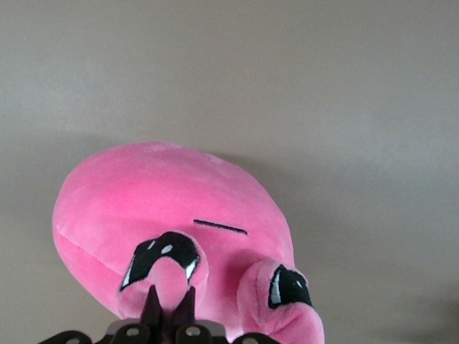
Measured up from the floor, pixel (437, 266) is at zero millimetres.
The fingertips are two hundred fifty-one millimetres off the floor.
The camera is four hundred three millimetres above the floor.
